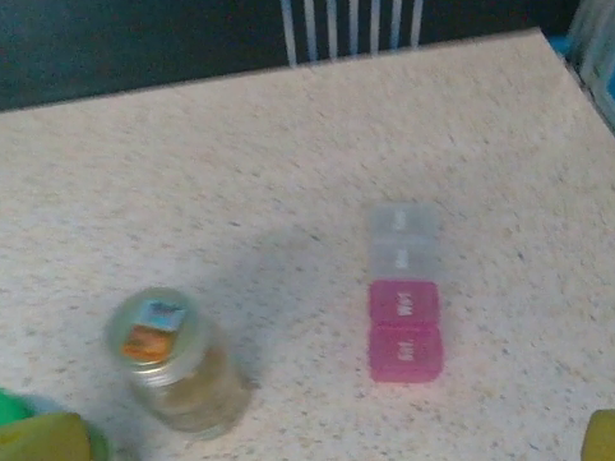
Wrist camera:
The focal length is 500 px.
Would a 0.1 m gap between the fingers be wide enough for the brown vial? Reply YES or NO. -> YES
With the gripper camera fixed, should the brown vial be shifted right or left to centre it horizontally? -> Right
